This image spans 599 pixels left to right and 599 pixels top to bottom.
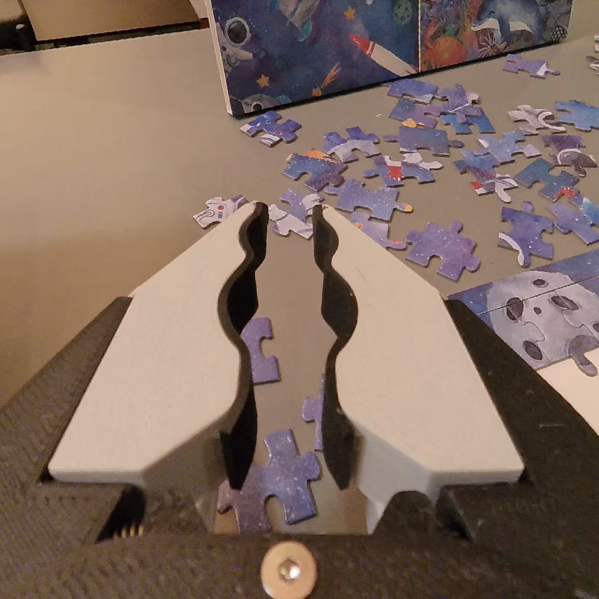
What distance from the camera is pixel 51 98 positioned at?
31.3cm

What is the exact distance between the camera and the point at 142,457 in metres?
0.068

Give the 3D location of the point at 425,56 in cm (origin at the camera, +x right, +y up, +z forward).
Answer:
(9.5, 18.4, 33.3)

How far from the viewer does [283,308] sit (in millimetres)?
217

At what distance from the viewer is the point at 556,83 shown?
0.338 metres

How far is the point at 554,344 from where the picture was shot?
0.685 ft

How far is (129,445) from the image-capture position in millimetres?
69

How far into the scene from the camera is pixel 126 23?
1.260ft

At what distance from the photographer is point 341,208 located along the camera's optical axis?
255mm

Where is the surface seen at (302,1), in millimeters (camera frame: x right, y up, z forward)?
(2, 190, 278)

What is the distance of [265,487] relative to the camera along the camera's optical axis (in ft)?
0.565

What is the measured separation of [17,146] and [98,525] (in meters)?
0.295

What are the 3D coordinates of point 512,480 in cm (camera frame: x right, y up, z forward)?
(2.9, -2.4, 6.6)
